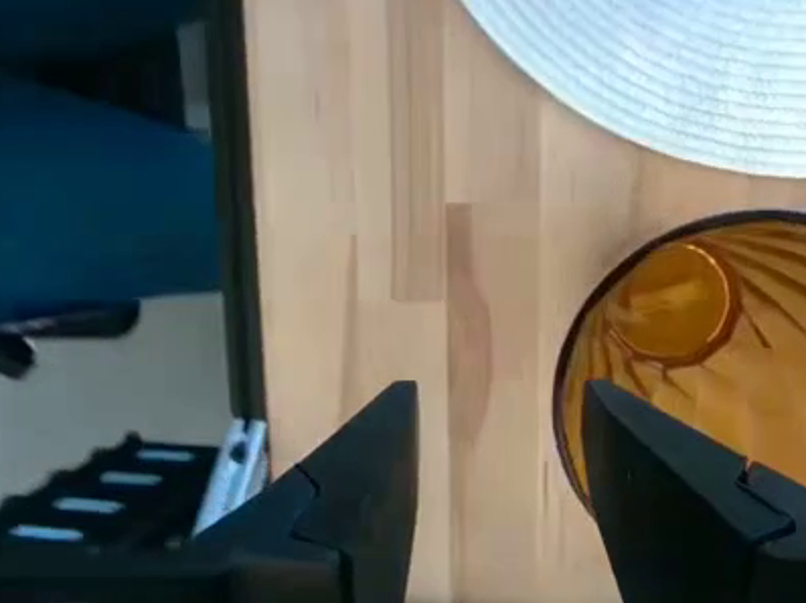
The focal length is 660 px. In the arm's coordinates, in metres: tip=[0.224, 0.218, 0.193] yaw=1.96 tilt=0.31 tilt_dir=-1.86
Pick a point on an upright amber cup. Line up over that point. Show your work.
Upright amber cup: at (760, 379)
Spot straight below the gripper: (583, 273)
Offset right in the picture ~ 0.081 m
Offset up in the picture ~ -0.046 m
Picture right, in the arm's axes = (cos(yaw), sin(yaw)) = (cos(1.96), sin(1.96)) = (-0.379, 0.925)
Picture up, in the arm's axes = (-sin(yaw), cos(yaw)) = (-0.925, -0.379)
Move = offset right * picture right + offset up * picture up = 0.081 * (-0.379, 0.925) + (-0.046) * (-0.925, -0.379) = (0.012, 0.092) m
New position = tip + move = (0.224, 0.218) + (0.012, 0.092) = (0.236, 0.310) m
Distance to move = sqrt(0.012**2 + 0.092**2) = 0.093 m
Lined up to begin with (within 0.02 m)? 0.093 >= 0.02, so no
